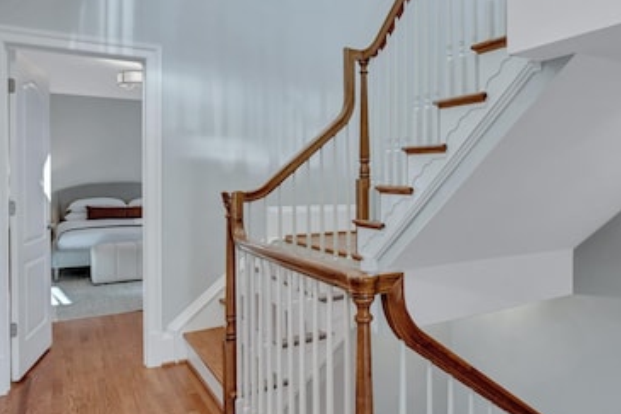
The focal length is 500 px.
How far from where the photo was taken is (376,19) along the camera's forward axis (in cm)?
408

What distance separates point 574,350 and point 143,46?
3456 mm

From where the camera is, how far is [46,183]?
3829mm

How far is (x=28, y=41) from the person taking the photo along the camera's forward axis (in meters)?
3.07

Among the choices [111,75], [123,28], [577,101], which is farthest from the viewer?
[111,75]

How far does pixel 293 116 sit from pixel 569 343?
2.55 metres

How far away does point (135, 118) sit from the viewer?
25.6ft

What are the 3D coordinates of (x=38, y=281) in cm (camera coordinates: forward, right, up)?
(356, -170, -46)

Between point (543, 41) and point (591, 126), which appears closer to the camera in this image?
point (543, 41)

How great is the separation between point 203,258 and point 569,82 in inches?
107

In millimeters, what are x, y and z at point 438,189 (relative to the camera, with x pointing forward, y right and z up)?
(2056, 551, 74)

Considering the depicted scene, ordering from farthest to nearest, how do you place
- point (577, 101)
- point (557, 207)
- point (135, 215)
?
1. point (135, 215)
2. point (557, 207)
3. point (577, 101)

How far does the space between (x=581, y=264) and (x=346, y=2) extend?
2696 mm

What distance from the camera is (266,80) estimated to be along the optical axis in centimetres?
370

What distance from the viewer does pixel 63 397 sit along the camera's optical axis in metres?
3.00

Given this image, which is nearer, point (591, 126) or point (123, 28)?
point (591, 126)

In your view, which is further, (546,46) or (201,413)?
(201,413)

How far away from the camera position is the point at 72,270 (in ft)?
21.9

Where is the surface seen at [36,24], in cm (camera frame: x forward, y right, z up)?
(307, -154, 106)

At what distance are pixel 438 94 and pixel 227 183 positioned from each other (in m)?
1.85

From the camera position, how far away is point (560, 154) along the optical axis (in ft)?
6.49

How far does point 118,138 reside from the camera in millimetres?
7770

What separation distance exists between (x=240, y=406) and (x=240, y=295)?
1.64ft
